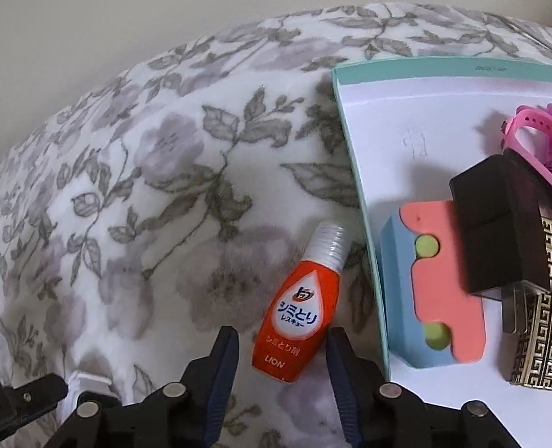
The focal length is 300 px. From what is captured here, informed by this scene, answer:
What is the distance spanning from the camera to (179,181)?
194 mm

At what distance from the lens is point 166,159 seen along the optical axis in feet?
0.684

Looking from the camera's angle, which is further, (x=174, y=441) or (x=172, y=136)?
(x=172, y=136)

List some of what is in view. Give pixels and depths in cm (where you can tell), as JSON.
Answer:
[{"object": "black case", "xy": [500, 225], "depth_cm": 8.4}, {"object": "box", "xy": [360, 187], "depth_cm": 12.0}, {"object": "pink wristband", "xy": [551, 158]}, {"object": "gold patterned clip", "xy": [546, 307]}, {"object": "small orange bottle", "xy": [298, 307], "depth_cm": 11.3}, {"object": "floral blanket", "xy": [121, 187], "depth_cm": 21.5}]

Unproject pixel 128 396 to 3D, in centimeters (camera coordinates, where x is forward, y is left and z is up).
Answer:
(13.8, 8.8, -9.9)

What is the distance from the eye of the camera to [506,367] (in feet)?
0.295

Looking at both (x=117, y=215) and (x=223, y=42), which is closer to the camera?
(x=117, y=215)

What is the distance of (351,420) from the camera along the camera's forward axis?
0.214ft

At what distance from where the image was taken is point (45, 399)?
0.363 feet

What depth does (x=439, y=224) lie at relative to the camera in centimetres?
10.9

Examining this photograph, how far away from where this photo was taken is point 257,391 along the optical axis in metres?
0.122

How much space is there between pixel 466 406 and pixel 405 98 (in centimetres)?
17.4

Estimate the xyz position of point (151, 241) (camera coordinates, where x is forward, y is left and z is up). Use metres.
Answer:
(0.180, 0.080, -0.010)

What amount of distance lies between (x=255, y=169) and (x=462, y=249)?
0.123 metres

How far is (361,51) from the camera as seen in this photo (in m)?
0.203

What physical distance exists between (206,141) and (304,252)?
117 millimetres

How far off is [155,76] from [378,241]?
0.293 metres

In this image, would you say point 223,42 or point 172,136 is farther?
point 223,42
